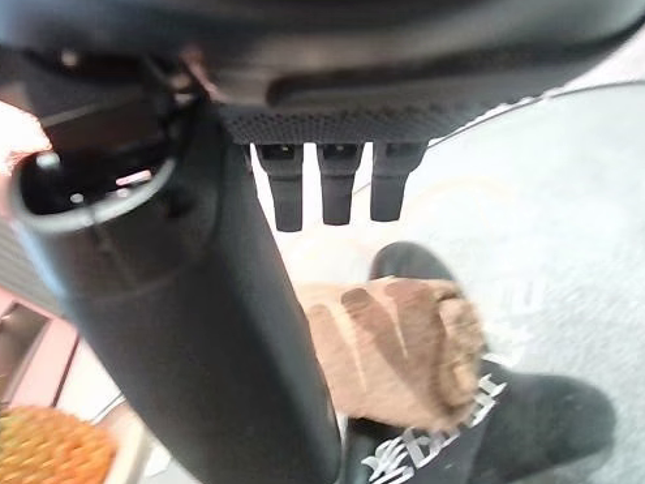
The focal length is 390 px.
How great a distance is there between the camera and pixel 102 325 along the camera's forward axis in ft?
0.194

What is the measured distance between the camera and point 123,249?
0.053 metres

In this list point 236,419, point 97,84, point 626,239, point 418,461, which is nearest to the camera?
point 97,84

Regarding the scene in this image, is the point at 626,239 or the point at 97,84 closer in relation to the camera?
the point at 97,84

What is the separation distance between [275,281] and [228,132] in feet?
0.093

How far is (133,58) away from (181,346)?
0.141 ft

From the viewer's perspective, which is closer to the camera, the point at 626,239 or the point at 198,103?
the point at 198,103

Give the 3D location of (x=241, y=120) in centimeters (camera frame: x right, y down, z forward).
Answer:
(-1.4, -2.1, 6.7)

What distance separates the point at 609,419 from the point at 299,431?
18.69 inches

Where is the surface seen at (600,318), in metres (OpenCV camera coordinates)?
(0.335, 0.094, 0.492)

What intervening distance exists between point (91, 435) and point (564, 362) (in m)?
0.545

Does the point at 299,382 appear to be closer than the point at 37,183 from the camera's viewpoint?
No

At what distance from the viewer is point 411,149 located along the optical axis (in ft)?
0.366

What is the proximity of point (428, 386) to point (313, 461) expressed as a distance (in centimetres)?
13.7

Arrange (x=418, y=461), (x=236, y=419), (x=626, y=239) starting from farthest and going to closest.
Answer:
1. (x=626, y=239)
2. (x=418, y=461)
3. (x=236, y=419)

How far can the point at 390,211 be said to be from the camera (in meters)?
0.139

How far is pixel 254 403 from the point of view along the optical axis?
73 millimetres

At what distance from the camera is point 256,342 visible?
0.069m

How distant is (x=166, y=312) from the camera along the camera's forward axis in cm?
6.0

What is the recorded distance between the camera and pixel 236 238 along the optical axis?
6.3 centimetres

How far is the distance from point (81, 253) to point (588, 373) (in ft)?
1.788

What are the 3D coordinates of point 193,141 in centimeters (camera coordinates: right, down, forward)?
(-1.9, -1.5, 5.7)

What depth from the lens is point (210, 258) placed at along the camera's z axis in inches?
2.35
